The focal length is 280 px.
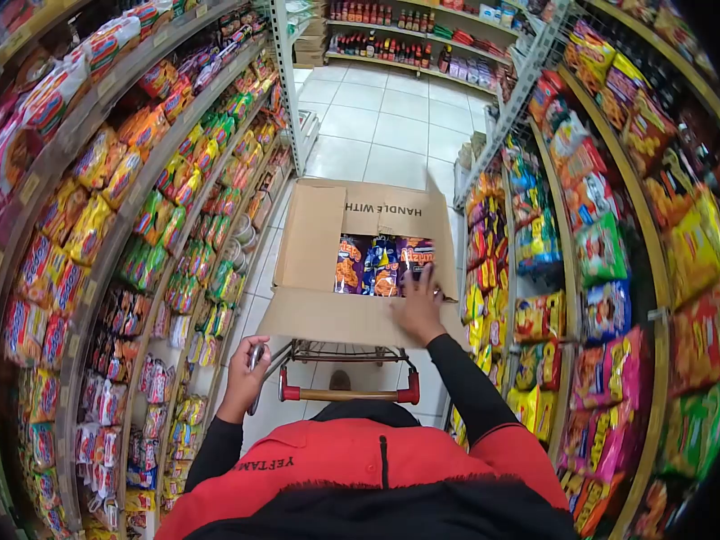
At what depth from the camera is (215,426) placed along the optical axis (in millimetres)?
328

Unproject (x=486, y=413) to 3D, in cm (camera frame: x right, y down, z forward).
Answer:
(20.1, 22.1, 35.6)

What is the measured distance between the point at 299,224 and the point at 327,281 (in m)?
0.18

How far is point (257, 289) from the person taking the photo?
1384 millimetres

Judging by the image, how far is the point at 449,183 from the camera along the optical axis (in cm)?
182.3

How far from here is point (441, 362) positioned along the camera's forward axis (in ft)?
1.45

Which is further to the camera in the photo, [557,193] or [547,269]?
[547,269]

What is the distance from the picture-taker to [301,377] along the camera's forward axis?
4.125 feet

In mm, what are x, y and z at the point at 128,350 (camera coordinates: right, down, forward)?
(-623, 226, 532)

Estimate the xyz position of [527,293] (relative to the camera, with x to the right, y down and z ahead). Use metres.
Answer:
(0.666, 0.096, 0.951)

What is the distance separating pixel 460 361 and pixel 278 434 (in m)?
0.31

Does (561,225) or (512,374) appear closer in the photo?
(561,225)

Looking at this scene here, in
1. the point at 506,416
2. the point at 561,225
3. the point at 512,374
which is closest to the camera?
the point at 506,416

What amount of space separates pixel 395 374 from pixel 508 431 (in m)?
1.03

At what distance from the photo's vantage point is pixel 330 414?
0.47 meters

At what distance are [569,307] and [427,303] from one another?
448mm

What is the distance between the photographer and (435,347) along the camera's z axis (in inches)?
18.04

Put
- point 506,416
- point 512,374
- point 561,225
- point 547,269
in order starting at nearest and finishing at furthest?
point 506,416, point 561,225, point 512,374, point 547,269

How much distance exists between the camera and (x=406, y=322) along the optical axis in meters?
0.51

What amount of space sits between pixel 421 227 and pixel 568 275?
18.16 inches

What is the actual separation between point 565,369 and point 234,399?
74.0cm

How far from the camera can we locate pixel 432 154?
190.1 cm

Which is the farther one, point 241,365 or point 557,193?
point 557,193
